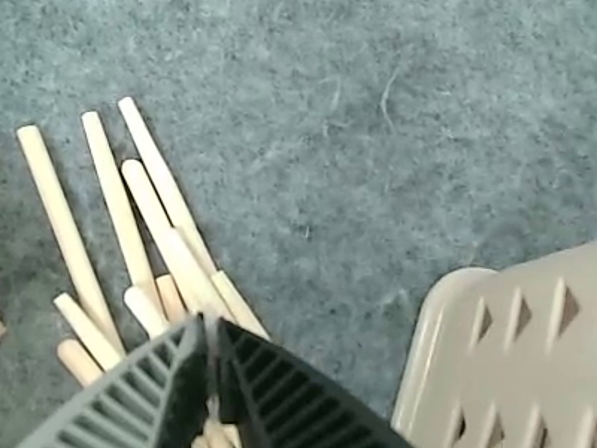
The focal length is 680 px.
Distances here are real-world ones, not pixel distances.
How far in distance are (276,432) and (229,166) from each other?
0.111 metres

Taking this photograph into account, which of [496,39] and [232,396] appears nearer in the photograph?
[232,396]

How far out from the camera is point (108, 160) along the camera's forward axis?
7.28 inches

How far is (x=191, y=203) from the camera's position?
0.632 ft

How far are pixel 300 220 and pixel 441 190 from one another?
4.6cm

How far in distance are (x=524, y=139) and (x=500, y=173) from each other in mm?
14

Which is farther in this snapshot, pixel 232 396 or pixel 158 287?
pixel 158 287

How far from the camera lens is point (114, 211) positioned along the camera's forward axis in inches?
7.12

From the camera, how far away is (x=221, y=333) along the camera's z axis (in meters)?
0.128

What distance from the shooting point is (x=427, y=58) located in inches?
8.55

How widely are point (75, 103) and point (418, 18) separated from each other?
0.357 ft

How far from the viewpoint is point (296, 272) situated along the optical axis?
0.638 feet

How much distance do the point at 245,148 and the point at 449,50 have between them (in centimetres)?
7.4

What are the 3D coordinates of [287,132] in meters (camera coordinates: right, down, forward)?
(-0.003, -0.027, 0.202)

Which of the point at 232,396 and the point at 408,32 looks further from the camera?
the point at 408,32

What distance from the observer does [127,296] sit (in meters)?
0.177

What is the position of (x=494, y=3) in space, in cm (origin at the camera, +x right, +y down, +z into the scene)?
(6.3, -7.1, 22.5)

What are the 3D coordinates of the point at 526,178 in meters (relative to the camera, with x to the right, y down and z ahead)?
(0.071, -0.014, 0.217)

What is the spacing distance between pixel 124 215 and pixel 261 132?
4.8 centimetres

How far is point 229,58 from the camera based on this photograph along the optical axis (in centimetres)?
20.3

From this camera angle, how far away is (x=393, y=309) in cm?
20.0
